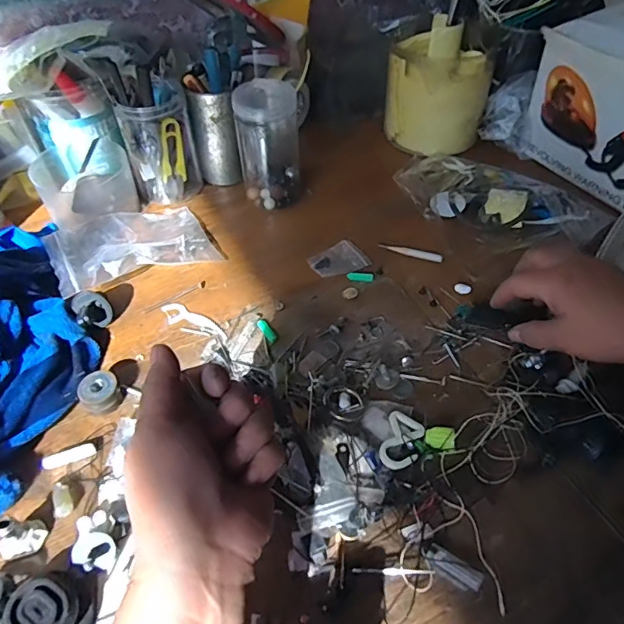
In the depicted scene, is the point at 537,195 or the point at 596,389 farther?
the point at 537,195

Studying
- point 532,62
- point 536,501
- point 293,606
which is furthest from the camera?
point 532,62

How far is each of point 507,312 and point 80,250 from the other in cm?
40.8

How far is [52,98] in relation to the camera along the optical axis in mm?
523

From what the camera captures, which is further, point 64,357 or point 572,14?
point 572,14

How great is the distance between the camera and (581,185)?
549 millimetres

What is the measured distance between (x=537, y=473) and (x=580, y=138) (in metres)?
0.375

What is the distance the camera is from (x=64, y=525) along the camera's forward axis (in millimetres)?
336

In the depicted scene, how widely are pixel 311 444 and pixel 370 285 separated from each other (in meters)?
0.179

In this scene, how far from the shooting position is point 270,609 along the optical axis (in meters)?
0.295

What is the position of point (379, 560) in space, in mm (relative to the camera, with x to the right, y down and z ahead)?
(42, 153, 312)

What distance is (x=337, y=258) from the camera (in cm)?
49.6

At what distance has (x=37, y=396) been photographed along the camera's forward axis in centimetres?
38.3

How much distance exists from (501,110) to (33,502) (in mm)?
603

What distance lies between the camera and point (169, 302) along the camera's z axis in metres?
0.468

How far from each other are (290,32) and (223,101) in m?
0.133

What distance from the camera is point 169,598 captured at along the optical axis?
200 millimetres

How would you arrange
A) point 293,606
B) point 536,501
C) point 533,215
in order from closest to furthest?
point 293,606 < point 536,501 < point 533,215

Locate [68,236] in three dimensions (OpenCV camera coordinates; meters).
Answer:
(-0.246, -0.077, 0.502)

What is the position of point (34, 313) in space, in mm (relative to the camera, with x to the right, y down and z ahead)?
(-239, 1, 429)

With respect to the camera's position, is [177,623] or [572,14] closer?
[177,623]

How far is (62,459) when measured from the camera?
1.196 ft

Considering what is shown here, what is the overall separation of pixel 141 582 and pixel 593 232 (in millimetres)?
514
